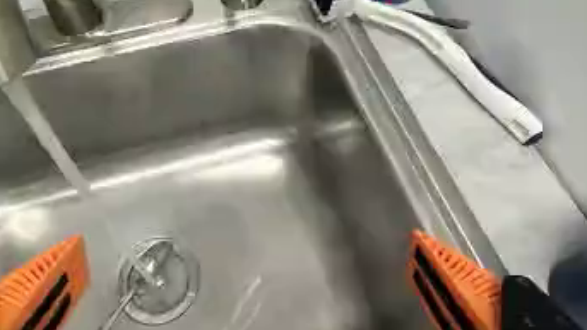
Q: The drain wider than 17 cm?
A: no
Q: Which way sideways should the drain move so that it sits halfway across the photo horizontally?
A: right
